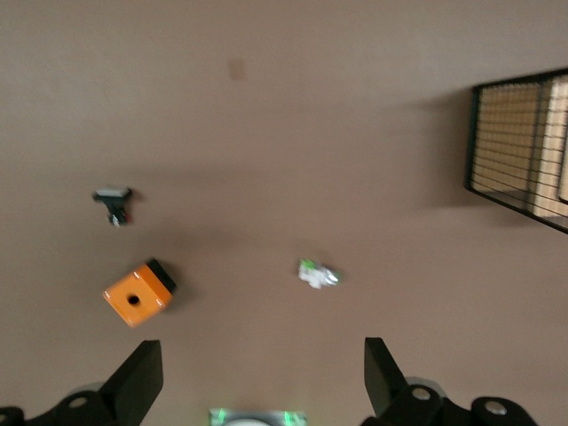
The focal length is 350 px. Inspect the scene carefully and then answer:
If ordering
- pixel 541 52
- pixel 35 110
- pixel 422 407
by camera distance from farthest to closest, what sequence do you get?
pixel 35 110, pixel 541 52, pixel 422 407

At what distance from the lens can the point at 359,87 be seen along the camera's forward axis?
1.677 feet

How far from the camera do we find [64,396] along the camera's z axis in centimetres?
70.2

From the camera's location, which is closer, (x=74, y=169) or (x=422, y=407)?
(x=422, y=407)

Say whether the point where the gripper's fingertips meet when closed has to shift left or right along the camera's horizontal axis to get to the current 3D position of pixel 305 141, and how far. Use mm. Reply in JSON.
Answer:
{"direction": "right", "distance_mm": 40}

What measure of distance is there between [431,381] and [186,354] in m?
0.473

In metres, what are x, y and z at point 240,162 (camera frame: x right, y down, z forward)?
(-0.075, -0.086, 0.550)

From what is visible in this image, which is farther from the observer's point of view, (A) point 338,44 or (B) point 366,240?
(B) point 366,240

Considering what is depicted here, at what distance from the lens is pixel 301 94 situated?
1.697 ft

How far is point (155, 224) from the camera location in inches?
23.10

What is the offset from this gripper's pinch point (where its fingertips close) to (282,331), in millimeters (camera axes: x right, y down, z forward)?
(3, 150, 472)

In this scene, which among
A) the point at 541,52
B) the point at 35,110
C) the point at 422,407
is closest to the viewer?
the point at 422,407

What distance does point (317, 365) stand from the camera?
25.76 inches

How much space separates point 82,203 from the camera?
0.581m

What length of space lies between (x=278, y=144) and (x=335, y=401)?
511 millimetres

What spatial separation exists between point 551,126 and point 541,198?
84 millimetres

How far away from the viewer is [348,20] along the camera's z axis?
486 millimetres

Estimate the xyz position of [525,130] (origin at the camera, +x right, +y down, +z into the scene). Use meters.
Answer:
(0.357, -0.128, 0.509)

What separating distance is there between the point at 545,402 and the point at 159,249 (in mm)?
779

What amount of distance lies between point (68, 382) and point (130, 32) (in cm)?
67.0

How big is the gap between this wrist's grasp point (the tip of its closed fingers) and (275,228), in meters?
0.417

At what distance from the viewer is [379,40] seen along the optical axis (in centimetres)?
49.2

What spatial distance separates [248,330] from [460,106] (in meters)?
0.518

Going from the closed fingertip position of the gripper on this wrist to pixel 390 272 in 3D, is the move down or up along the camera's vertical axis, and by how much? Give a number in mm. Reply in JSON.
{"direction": "down", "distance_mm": 35}

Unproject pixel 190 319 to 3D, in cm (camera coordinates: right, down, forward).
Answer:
(-17.9, 19.0, 63.7)

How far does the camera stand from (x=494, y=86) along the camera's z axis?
46.2 centimetres
